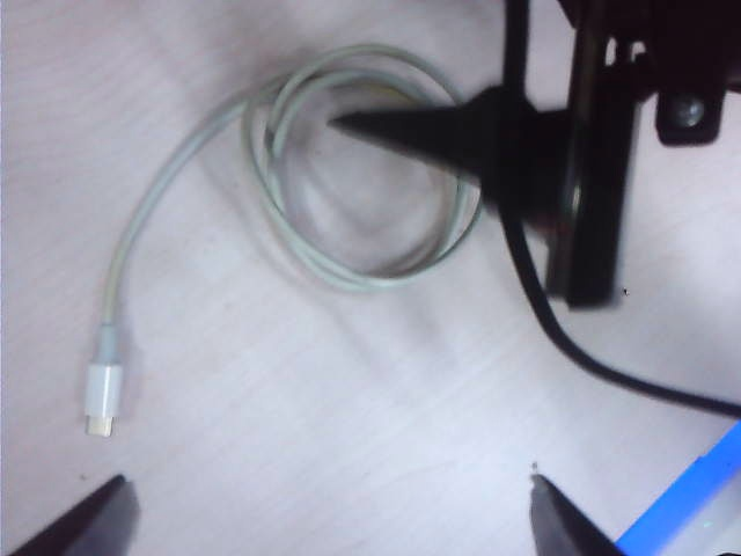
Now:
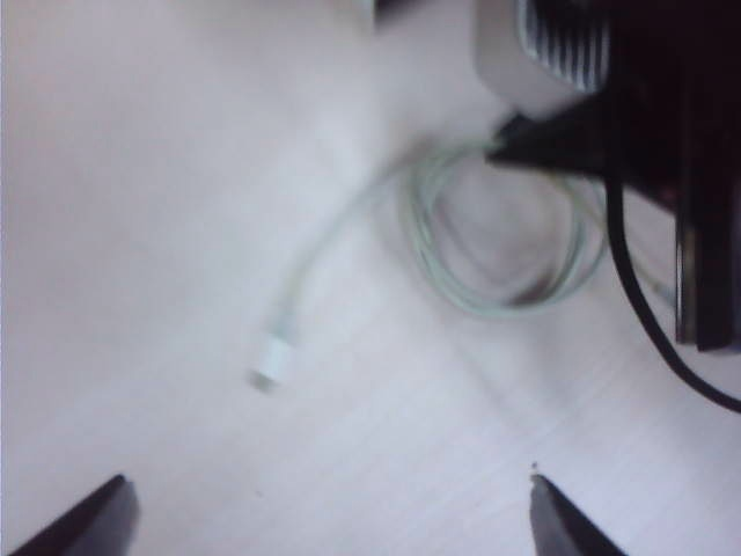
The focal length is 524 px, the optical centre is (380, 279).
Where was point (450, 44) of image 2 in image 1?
out of view
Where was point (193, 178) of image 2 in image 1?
out of view
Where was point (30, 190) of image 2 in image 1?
out of view
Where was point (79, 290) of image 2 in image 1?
out of view
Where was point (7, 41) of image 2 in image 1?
out of view
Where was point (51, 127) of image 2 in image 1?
out of view
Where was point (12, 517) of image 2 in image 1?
out of view
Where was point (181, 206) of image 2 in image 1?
out of view
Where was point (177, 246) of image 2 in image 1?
out of view
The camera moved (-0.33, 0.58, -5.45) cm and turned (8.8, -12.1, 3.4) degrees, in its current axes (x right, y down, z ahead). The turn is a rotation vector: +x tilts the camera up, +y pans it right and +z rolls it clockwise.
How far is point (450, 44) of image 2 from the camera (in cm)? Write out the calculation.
Match in image 1: out of view, so can't triangulate
Depth ≈ 25.1 cm
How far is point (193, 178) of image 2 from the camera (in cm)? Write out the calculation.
Match in image 1: out of view, so can't triangulate
Depth ≈ 23.2 cm
